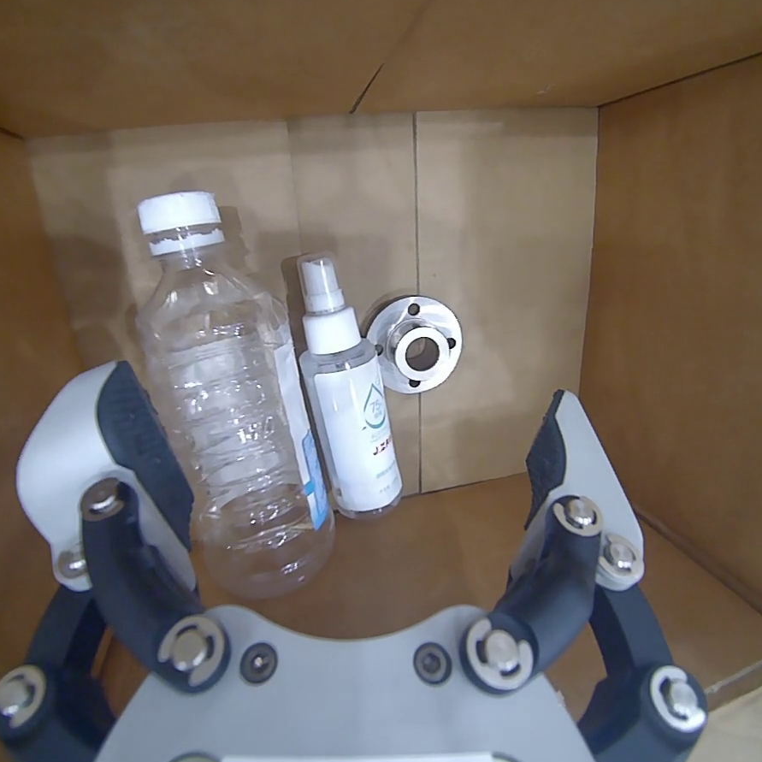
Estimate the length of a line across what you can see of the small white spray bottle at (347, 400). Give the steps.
Actual span ≈ 14.5 cm
Endpoints: (313, 254), (375, 515)
Span in pixels = √((375 − 313)² + (515 − 254)²) = 268 px
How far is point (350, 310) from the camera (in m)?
0.203
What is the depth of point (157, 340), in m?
0.159
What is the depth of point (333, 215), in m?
0.211
